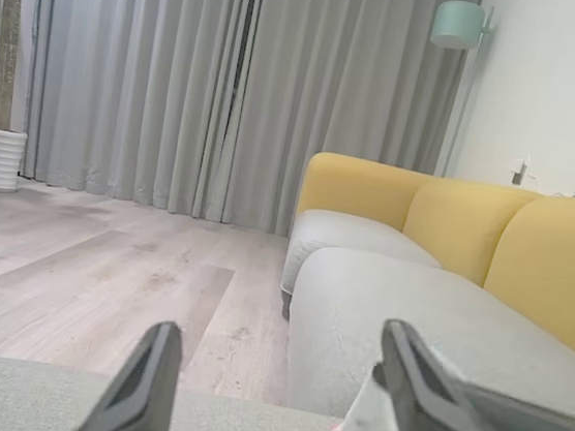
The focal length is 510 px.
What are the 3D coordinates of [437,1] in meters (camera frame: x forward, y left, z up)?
(3.716, -1.023, 1.448)

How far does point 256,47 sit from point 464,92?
1.452 m

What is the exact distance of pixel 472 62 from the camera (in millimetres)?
3585

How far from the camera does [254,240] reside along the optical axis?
3.417 metres

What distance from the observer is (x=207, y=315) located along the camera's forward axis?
1.730m

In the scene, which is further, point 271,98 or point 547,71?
point 271,98

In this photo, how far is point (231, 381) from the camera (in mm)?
1281

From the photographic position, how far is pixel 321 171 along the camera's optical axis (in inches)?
116.92

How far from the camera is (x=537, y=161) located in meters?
2.263

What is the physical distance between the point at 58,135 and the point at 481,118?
9.402 feet

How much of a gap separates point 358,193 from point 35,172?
2.394 metres

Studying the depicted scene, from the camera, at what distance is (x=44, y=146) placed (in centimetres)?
373.7

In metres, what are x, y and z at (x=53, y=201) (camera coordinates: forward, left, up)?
(3.159, 1.462, 0.090)

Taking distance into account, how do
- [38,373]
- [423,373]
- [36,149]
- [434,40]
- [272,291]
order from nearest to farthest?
1. [423,373]
2. [38,373]
3. [272,291]
4. [434,40]
5. [36,149]

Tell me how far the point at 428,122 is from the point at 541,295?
261.4 centimetres

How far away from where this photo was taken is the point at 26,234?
7.444 feet

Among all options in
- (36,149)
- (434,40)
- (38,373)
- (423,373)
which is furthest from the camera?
(36,149)

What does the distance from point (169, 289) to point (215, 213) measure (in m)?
1.909

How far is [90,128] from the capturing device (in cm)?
374.7

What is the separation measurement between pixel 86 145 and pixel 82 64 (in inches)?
21.67

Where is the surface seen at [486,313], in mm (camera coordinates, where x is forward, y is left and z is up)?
(1103, -438, -216)

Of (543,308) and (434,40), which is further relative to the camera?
(434,40)

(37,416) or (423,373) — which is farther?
(37,416)
